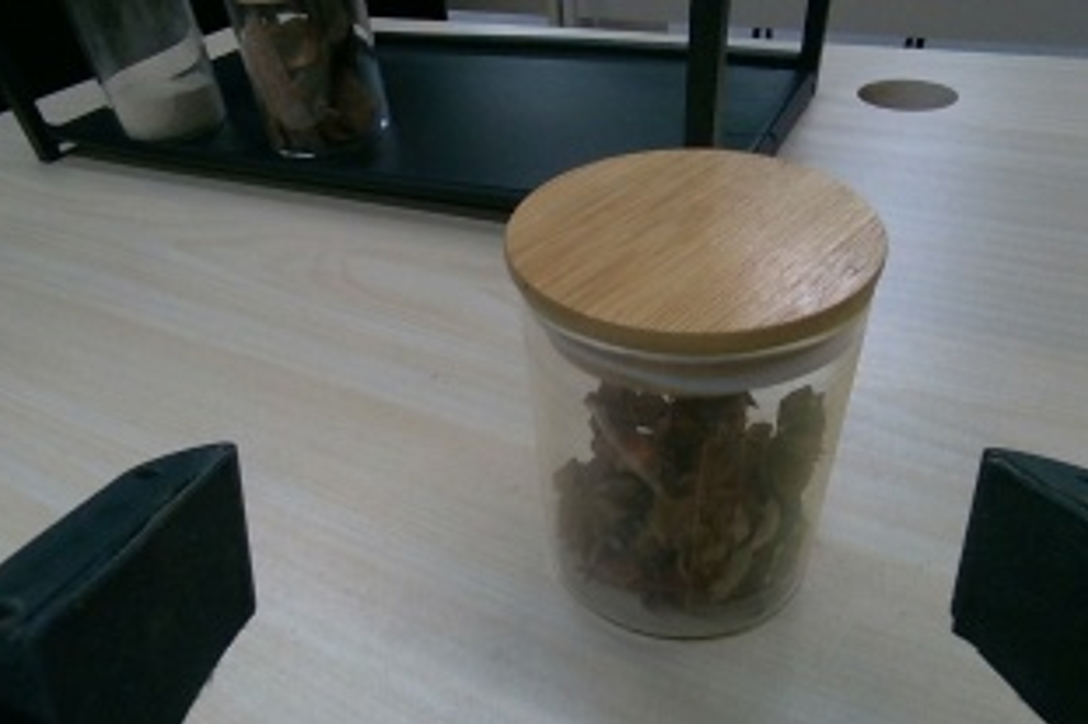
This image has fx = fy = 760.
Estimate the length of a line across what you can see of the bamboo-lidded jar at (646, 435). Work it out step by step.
True span ≈ 10.4 cm
Opposite edges: (601, 614), (720, 150)
Apparent span = sqrt((720 - 601)^2 + (614 - 150)^2) = 479 px
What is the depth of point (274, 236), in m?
0.341
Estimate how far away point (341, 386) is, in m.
0.253
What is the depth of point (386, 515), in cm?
20.8
